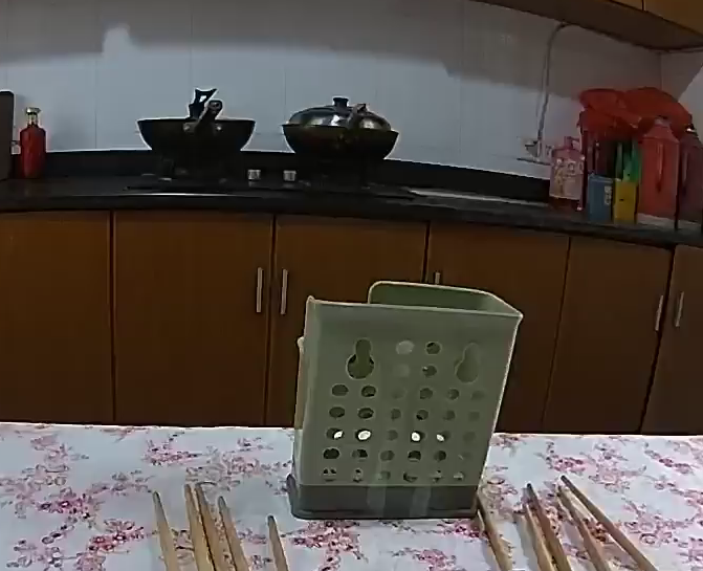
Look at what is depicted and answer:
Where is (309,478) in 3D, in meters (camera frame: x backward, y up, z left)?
(-0.390, -0.119, 0.025)

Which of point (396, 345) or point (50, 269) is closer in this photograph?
point (396, 345)

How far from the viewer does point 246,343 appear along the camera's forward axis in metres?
1.531

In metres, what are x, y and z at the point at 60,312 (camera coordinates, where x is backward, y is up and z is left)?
(-1.412, -0.051, 0.679)

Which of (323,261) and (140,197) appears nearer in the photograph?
(140,197)

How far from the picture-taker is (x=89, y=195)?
1397mm

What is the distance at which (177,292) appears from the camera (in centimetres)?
147.1

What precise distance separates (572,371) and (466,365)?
1482 mm

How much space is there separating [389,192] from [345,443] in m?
1.365

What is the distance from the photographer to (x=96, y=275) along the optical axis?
141.8 cm

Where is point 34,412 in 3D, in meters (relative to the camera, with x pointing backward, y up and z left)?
(-1.440, -0.301, 0.781)

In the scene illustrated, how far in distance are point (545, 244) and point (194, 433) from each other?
4.458 feet

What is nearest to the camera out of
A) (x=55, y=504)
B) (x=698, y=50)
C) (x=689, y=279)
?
(x=55, y=504)

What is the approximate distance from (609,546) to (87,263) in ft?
4.276

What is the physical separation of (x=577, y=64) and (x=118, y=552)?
232.7 centimetres

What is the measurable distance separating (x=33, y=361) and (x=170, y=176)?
61.7cm

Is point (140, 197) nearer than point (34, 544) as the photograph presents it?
No

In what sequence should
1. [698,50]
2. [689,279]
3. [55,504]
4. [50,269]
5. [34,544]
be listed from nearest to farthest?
[34,544]
[55,504]
[50,269]
[689,279]
[698,50]

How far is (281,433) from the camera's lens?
51.0 cm

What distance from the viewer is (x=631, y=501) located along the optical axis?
46.2cm

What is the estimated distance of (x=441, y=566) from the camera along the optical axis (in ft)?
1.156

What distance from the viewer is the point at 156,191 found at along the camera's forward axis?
147.2cm

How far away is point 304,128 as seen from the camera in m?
1.706
